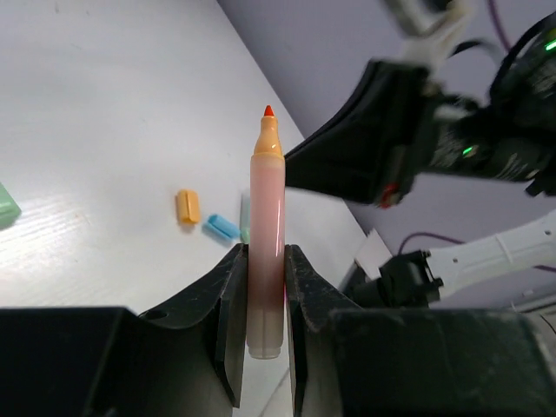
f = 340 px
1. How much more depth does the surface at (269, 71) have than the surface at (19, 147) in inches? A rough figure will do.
22 inches
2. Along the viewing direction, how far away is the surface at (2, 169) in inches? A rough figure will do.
10 inches
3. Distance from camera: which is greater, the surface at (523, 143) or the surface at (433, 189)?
the surface at (433, 189)
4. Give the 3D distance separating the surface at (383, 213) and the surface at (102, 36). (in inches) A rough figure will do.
26 inches
